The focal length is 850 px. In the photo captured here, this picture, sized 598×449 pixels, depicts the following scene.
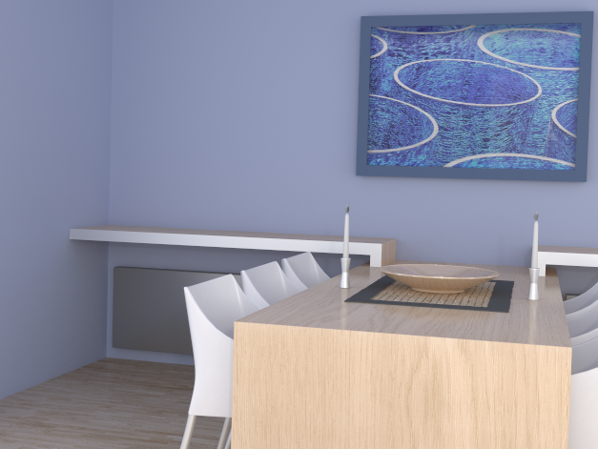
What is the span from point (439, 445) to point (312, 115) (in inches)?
110

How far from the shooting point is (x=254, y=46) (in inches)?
198

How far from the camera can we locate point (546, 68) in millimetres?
4506

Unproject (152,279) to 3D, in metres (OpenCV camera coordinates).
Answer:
(-0.90, 0.34, 5.18)

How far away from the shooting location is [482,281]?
335 cm

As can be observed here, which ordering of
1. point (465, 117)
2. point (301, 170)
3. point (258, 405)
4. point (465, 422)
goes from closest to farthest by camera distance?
point (465, 422) → point (258, 405) → point (465, 117) → point (301, 170)

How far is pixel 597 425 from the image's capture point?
250 cm

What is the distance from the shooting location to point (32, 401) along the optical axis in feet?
14.1

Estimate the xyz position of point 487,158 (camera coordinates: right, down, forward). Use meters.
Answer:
(1.03, -0.36, 4.61)

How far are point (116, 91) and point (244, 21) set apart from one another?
933mm

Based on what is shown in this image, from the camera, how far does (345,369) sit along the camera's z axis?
2539mm

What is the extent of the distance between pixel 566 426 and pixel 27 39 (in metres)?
3.34

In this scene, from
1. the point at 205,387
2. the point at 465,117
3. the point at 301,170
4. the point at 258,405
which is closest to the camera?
the point at 258,405

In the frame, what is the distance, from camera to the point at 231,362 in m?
2.81

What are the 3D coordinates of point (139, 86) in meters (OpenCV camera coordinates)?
(-0.99, -0.86, 5.24)

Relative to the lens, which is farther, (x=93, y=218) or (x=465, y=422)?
(x=93, y=218)

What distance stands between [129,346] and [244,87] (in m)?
1.74

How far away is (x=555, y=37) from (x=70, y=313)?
123 inches

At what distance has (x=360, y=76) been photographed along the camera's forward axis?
15.7ft

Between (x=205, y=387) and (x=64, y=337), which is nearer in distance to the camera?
(x=205, y=387)

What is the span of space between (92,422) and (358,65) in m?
2.42

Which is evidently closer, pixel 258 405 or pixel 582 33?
pixel 258 405

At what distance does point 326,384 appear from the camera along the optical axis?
8.39 feet
